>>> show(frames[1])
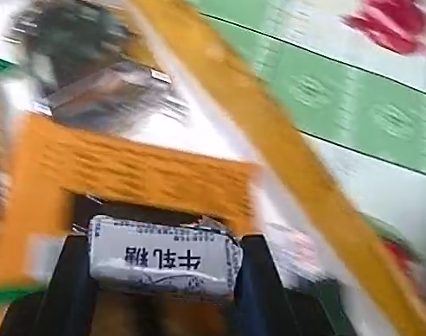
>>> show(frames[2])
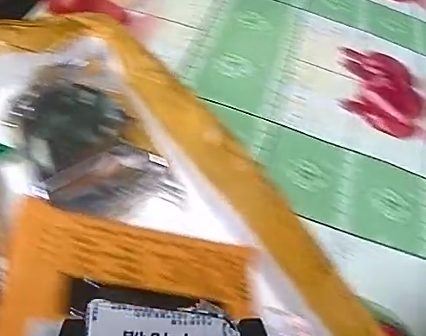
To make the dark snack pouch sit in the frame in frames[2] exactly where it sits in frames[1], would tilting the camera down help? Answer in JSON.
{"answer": "yes"}
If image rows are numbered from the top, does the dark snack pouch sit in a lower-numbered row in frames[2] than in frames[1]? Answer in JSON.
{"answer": "no"}
